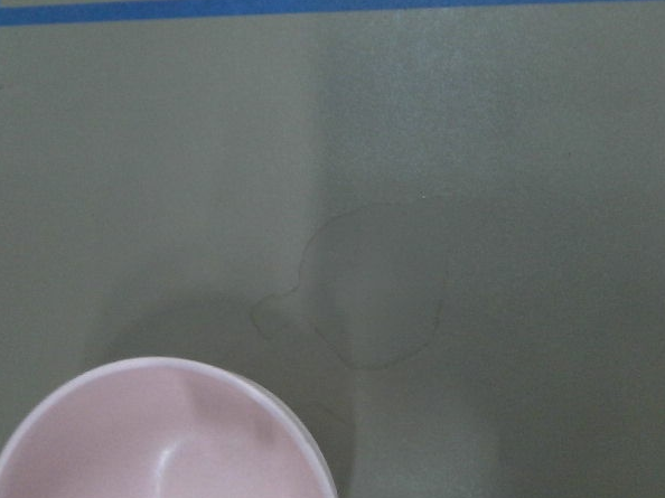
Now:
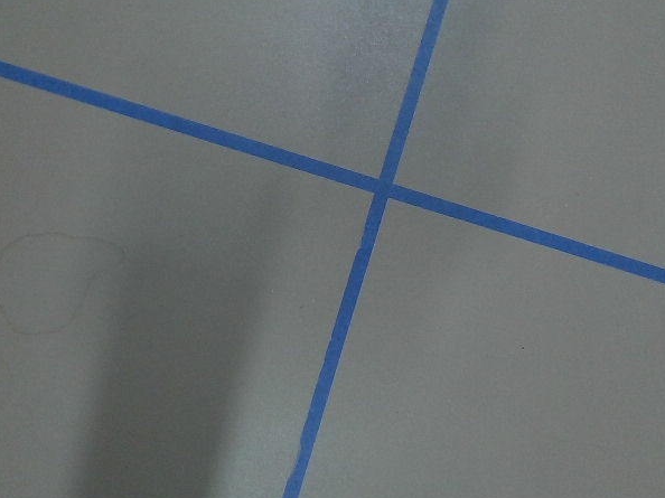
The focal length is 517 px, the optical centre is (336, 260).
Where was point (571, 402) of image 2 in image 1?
out of view
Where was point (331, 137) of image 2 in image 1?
out of view
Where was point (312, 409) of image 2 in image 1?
out of view
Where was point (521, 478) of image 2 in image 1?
out of view
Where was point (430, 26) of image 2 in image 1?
out of view
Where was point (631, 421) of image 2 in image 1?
out of view
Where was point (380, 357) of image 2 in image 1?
out of view
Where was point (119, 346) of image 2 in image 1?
[529, 364]
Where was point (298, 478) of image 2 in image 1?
out of view
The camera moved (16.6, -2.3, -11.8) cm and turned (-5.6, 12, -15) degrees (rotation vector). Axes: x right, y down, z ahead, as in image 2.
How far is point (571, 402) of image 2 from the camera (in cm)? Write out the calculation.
Match in image 1: out of view, so can't triangulate
Depth ≈ 36.3 cm
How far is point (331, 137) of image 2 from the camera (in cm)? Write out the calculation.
Match in image 1: out of view, so can't triangulate
Depth ≈ 35.5 cm
